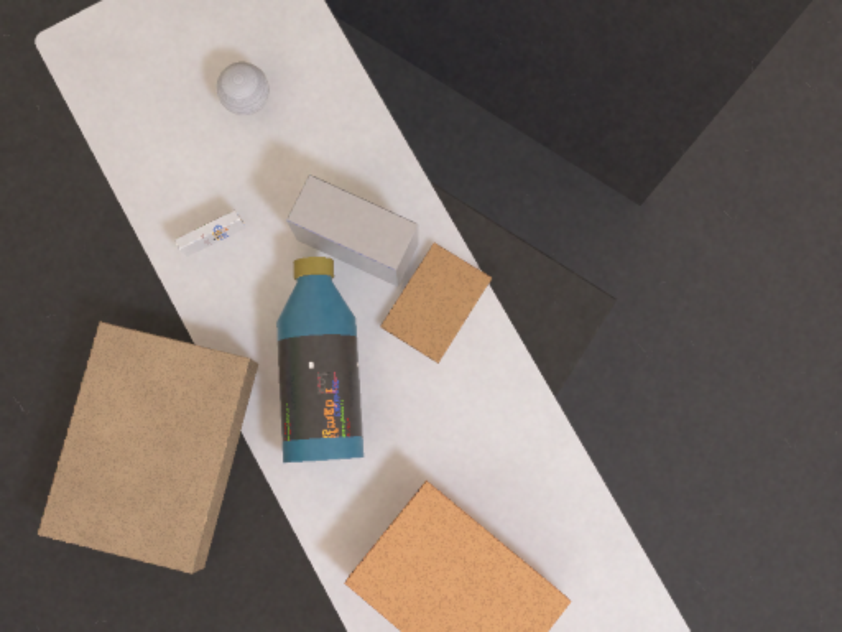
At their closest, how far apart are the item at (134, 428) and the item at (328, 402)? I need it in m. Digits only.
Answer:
0.019
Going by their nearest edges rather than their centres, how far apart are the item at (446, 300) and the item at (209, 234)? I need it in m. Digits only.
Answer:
0.131
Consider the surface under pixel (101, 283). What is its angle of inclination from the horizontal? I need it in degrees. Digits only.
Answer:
0
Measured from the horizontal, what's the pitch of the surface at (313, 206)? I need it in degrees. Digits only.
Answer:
0
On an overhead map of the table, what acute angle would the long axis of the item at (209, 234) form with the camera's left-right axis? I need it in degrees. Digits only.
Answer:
27
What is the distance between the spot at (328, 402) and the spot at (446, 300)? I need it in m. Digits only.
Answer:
0.126
